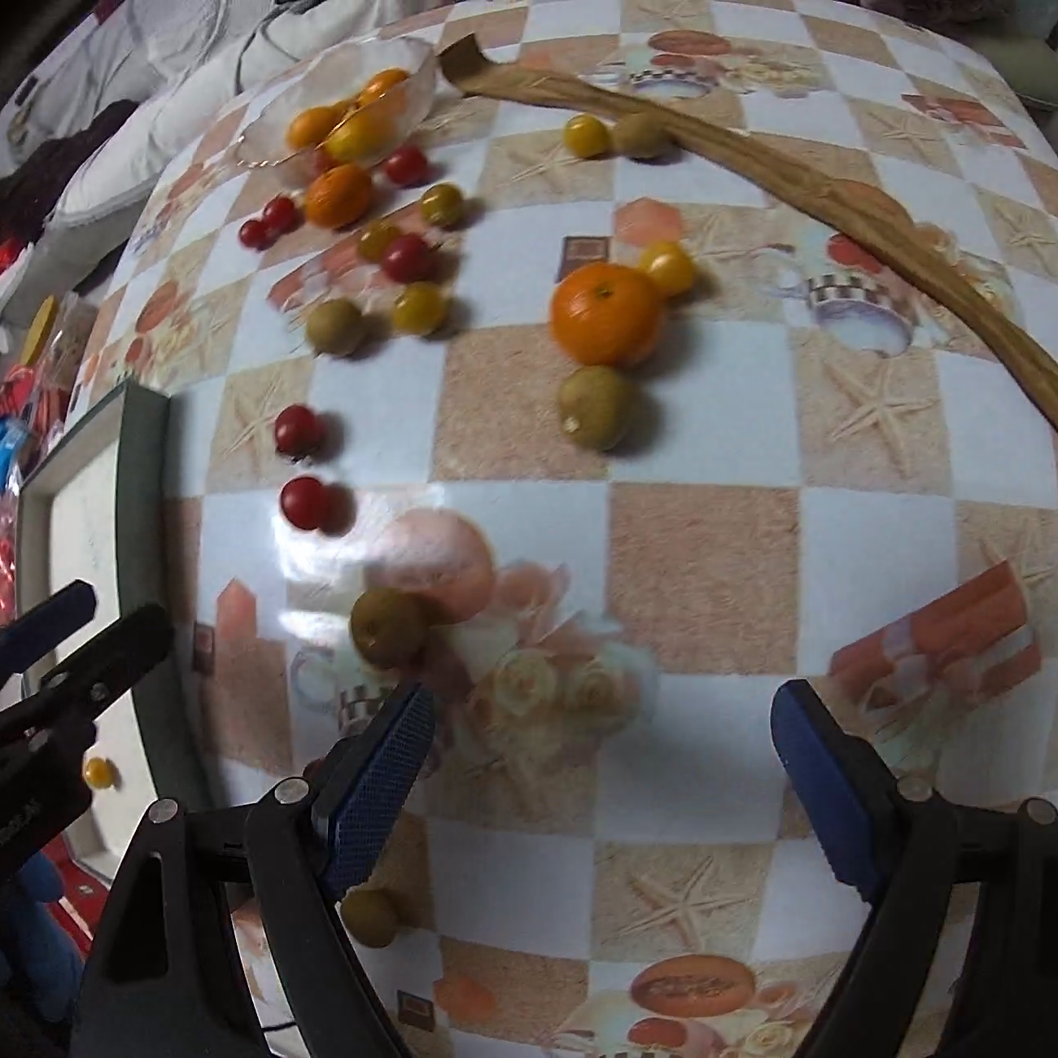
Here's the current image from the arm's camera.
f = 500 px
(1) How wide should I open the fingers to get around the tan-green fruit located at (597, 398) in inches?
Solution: approx. 0.9 in
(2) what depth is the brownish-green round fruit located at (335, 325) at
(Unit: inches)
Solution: approx. 6.5 in
